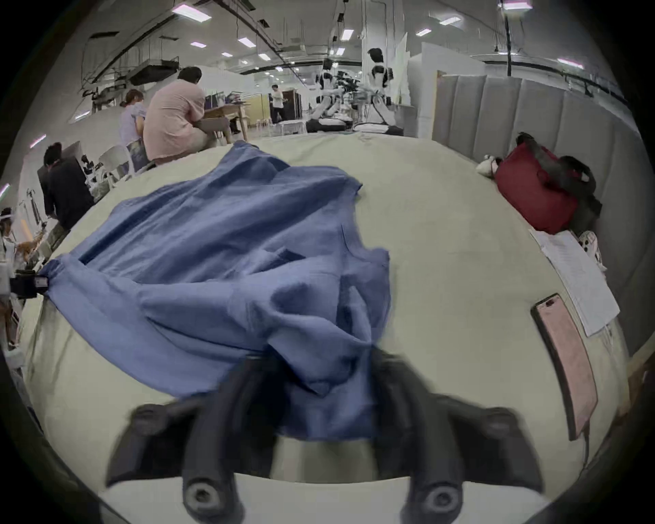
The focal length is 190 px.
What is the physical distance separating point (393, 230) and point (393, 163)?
0.854ft

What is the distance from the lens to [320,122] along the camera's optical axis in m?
2.73

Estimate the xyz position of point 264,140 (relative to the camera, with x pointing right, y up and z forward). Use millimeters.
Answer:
(-245, 479, 641)

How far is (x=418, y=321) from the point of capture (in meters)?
0.12

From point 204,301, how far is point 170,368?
6.5 cm

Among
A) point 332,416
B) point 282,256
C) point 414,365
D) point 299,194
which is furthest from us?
point 299,194

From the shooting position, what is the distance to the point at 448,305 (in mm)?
131

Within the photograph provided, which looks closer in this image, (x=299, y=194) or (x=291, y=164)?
(x=299, y=194)

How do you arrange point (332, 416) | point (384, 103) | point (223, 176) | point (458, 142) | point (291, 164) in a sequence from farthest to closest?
point (384, 103) > point (458, 142) > point (291, 164) > point (223, 176) > point (332, 416)

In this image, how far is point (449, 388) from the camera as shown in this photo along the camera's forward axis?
3.48 inches

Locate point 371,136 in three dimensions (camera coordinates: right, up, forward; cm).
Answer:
(16.9, 47.7, 62.8)

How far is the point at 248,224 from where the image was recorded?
0.610ft

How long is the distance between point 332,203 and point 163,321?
8.25 inches

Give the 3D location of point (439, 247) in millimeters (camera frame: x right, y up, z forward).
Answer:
(114, 15, 177)

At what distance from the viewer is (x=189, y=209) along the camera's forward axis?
0.768ft

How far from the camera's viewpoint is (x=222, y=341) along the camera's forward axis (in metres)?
0.10

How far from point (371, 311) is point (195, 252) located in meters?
0.17

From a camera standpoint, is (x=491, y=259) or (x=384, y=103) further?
(x=384, y=103)

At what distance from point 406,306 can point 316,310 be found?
0.07 metres

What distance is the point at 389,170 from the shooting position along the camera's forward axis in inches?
13.12

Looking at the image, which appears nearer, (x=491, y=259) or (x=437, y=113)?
(x=491, y=259)

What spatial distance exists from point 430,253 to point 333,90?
134.47 inches

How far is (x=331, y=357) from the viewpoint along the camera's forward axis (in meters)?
0.09
